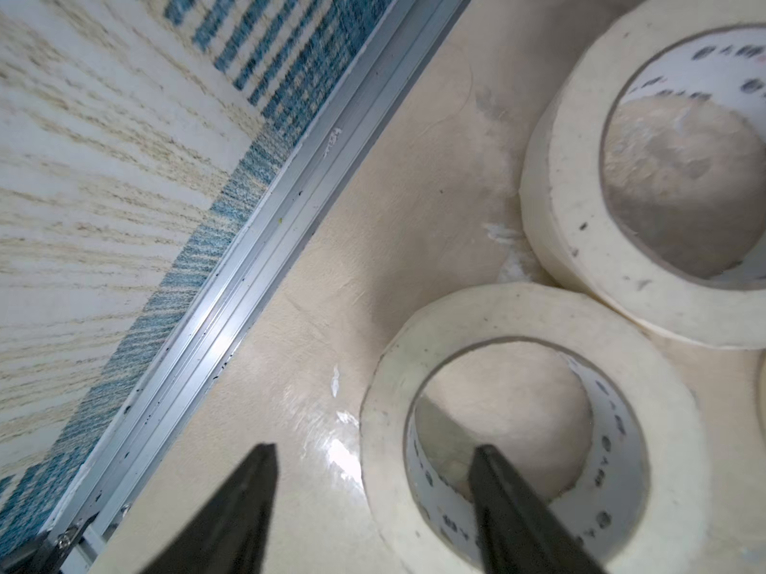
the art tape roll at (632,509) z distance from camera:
0.106 m
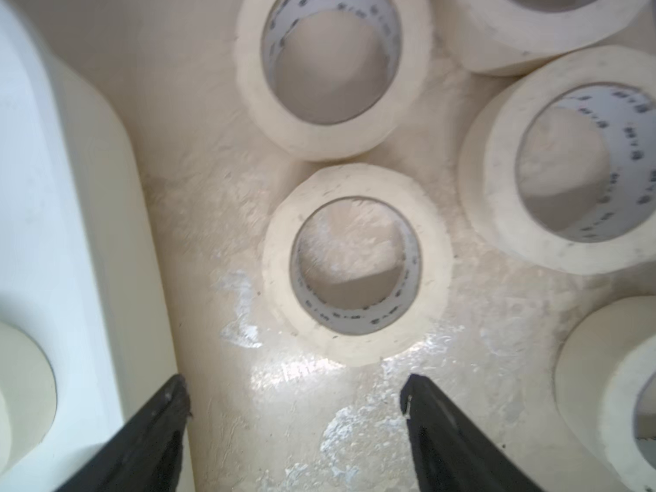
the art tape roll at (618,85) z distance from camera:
0.158 m
